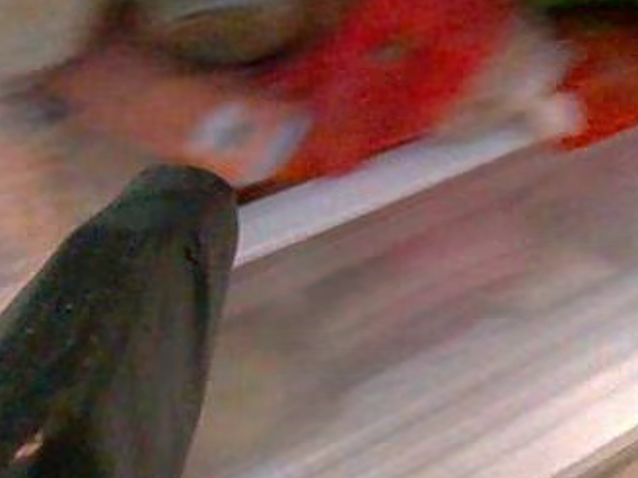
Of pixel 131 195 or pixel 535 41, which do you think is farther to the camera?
pixel 535 41

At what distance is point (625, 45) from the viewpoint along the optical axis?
0.390 metres

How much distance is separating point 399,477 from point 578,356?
17.5 cm

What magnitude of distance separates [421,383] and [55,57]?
0.369 meters

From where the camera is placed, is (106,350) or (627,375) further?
(627,375)

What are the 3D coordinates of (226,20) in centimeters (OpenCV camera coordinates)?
(-4.3, -10.2, 36.7)

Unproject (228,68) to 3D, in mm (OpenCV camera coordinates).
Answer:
(-43, -82, 382)

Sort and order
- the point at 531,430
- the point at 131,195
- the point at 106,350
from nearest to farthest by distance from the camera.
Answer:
1. the point at 106,350
2. the point at 131,195
3. the point at 531,430

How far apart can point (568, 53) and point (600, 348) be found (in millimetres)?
343

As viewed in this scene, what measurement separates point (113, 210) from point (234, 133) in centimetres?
28.9

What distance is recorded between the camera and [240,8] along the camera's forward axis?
0.366 metres

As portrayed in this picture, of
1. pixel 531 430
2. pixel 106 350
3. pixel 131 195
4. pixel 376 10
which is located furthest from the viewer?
pixel 531 430

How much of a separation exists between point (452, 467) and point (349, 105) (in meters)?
0.353

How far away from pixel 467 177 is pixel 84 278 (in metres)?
0.363

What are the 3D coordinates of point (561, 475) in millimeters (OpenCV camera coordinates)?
(192, 186, 628)

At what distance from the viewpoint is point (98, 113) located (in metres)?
0.372

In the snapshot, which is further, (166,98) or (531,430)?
(531,430)

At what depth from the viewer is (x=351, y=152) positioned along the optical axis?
396 millimetres

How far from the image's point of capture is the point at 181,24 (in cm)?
36.6

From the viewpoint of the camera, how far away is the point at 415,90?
1.254 ft

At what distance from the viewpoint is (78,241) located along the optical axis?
7.9 centimetres

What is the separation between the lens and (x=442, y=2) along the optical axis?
1.200 ft

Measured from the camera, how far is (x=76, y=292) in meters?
0.071
